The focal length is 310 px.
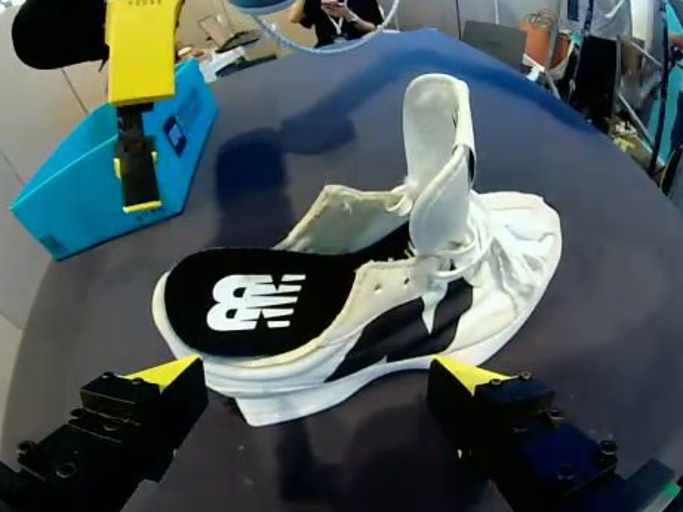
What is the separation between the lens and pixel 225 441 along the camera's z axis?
0.636 ft

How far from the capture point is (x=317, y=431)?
19.3 cm

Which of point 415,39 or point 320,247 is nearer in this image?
point 320,247

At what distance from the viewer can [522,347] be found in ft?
0.657

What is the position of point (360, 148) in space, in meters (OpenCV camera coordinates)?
(0.026, -0.138, 0.388)

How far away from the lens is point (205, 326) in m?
0.134

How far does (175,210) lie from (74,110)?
2.200 metres

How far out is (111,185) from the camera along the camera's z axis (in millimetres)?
317

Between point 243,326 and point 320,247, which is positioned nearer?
point 243,326

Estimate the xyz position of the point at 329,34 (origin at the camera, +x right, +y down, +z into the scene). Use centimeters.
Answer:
(-4.5, -125.6, 146.2)

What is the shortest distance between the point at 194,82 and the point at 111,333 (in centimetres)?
48.1

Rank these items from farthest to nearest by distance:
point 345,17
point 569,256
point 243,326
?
point 345,17 → point 569,256 → point 243,326

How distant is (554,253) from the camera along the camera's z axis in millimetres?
185

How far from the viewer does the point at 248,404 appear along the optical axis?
18.9 centimetres

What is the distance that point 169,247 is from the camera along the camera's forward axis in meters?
0.341

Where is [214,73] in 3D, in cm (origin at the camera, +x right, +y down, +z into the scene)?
(-63.5, -93.0, 130.1)

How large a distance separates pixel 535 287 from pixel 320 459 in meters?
0.181

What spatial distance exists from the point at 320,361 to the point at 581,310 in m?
0.217

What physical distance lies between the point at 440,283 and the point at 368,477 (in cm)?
13.4

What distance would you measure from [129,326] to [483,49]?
1.680m

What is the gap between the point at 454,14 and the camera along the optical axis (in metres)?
1.533

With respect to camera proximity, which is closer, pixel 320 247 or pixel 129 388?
pixel 129 388

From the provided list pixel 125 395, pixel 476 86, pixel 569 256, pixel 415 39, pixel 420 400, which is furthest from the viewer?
pixel 415 39
